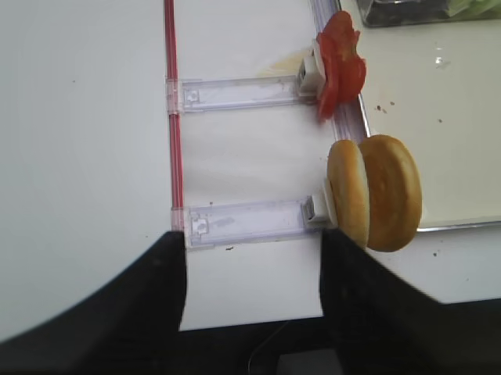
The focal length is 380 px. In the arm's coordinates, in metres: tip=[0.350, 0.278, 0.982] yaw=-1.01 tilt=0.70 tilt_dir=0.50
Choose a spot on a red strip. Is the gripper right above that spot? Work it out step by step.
Red strip: at (174, 123)
Going straight down, the gripper lands at: (238, 283)
Gap right in the image ≈ -0.064 m
Gap up in the image ≈ 0.155 m
Image right, in the arm's axes = (cos(yaw), sin(yaw)) = (cos(-1.01), sin(-1.01)) = (0.532, -0.847)
Image up, in the arm's axes = (-sin(yaw), cos(yaw)) = (0.847, 0.532)
Move = gap right × image right + gap up × image up = -0.064 × (0.532, -0.847) + 0.155 × (0.847, 0.532) = (0.097, 0.137) m
Goal = tip + move = (0.350, 0.278) + (0.097, 0.137) = (0.447, 0.415) m
Distance to move = √(0.097² + 0.137²) = 0.168 m
Lined up (within 0.02 m)? 0.168 ≥ 0.02, so no
